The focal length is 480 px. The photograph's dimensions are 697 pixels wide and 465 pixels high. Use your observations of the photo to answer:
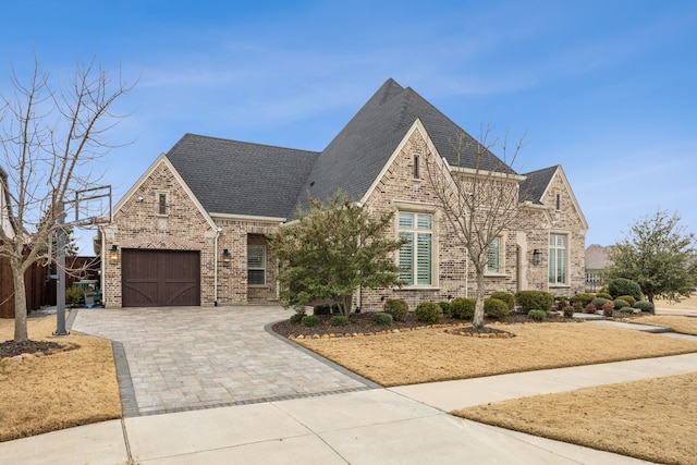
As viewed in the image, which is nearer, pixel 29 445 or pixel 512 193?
pixel 29 445

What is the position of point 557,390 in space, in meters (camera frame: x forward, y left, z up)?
(7.68, -3.35, -2.53)

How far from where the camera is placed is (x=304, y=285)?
13109 mm

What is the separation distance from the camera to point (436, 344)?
1084cm

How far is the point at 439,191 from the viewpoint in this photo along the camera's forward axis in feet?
56.5

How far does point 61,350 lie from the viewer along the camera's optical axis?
30.4ft

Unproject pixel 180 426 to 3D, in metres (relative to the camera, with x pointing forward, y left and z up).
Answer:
(5.65, 1.99, -2.29)

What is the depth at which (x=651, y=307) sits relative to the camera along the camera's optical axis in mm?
18969

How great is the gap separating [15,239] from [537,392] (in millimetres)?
10057

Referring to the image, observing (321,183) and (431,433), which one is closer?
(431,433)

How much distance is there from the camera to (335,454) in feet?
15.6

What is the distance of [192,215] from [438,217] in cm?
962

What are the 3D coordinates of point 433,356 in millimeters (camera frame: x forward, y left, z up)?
(9766, -1746, -2535)

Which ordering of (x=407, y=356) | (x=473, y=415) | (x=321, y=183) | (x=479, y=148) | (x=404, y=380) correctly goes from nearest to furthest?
(x=473, y=415) < (x=404, y=380) < (x=407, y=356) < (x=479, y=148) < (x=321, y=183)

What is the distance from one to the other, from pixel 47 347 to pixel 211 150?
1472 cm

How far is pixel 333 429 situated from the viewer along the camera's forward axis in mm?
5551

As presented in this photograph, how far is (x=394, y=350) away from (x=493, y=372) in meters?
2.19

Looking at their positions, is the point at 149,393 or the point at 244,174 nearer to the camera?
the point at 149,393

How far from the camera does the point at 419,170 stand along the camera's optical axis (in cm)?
1723

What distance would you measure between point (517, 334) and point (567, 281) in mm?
13934

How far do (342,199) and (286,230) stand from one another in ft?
7.41

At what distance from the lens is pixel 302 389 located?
7500mm

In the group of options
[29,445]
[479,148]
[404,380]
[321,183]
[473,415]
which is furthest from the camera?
[321,183]
